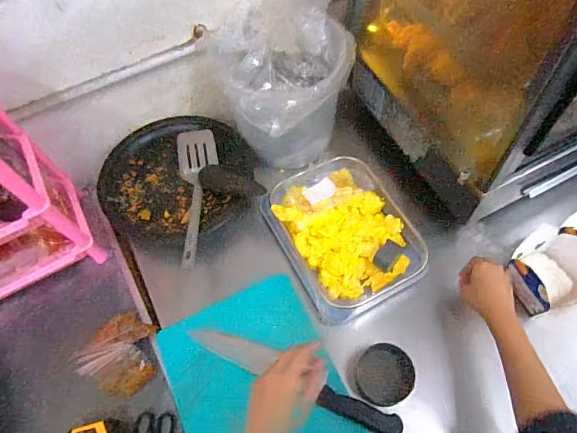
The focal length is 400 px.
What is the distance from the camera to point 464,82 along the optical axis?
0.59 metres

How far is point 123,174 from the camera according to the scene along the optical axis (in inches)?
31.33

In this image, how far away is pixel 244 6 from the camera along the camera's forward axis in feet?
2.36

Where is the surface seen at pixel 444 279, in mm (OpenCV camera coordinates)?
(277, 111, 689)

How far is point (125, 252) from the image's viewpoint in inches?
29.92

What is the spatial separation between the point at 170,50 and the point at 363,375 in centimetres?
65.5

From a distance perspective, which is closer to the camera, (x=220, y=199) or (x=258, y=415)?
(x=258, y=415)

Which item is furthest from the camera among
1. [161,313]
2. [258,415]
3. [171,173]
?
[171,173]

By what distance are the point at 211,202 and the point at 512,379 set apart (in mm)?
568

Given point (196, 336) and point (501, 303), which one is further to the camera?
point (196, 336)

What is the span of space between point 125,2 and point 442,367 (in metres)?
0.77

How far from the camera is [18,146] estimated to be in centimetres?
65.0

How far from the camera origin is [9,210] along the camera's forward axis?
0.64m

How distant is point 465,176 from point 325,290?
11.67 inches

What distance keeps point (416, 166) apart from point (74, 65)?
61.6cm

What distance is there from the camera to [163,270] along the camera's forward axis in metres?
0.74

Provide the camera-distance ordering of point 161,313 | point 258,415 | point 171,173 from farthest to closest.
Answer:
point 171,173
point 161,313
point 258,415

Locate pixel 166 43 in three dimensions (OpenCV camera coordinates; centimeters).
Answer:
(-21.5, -30.9, 73.5)

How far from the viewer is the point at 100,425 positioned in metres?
0.60

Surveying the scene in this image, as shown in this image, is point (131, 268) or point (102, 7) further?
point (131, 268)

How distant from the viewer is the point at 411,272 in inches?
26.47

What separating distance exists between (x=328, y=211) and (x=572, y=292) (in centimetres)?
42.6

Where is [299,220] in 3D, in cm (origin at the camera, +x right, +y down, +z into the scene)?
(2.1, 0.6, 72.0)
